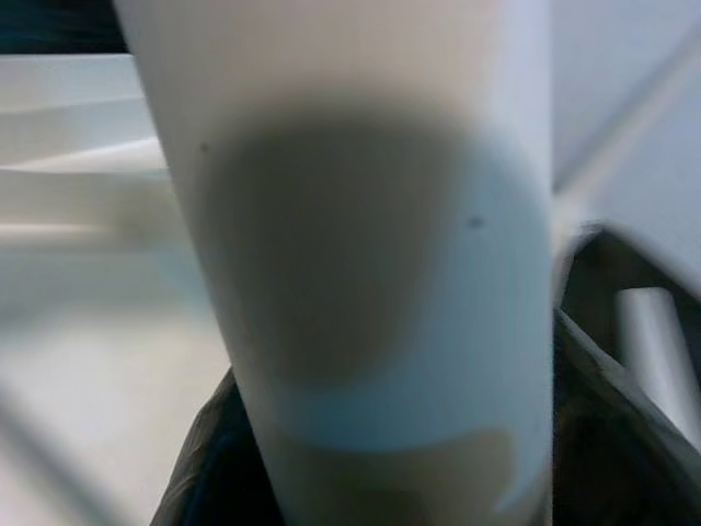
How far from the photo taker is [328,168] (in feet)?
0.183

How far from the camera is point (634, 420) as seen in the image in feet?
0.197

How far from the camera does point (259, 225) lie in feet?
0.198

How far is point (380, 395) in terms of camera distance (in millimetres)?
67

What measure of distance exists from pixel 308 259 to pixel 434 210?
0.060ft

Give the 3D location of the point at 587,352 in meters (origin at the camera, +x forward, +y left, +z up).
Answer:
(0.070, -0.038, -0.015)

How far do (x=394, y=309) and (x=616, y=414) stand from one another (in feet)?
0.111

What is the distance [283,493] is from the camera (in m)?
0.065

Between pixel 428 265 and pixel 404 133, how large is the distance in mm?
19

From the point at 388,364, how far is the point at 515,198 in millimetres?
32

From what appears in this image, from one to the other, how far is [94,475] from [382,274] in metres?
0.135

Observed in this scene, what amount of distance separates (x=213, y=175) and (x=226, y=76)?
0.014 meters

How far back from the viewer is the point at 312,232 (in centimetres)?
5.9

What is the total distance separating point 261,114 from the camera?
0.055 metres

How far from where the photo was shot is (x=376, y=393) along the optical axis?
0.066 meters

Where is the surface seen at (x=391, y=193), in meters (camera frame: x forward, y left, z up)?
(0.058, -0.005, 0.008)

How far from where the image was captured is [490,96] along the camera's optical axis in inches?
2.27

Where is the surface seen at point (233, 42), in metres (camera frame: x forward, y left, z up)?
(0.052, 0.014, 0.026)
